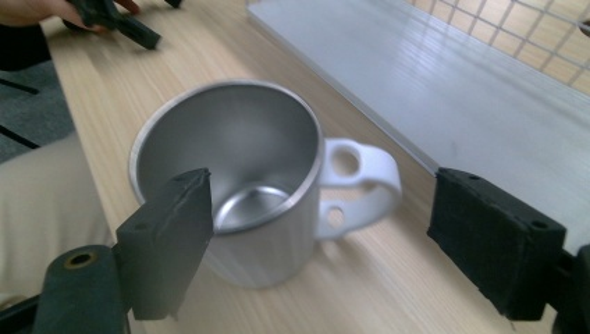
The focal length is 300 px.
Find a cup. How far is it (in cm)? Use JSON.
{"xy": [237, 128], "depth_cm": 18.4}
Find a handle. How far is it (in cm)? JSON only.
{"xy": [363, 210], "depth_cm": 18.8}
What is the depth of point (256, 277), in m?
0.17
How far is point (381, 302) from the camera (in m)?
0.19
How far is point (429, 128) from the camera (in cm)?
24.4
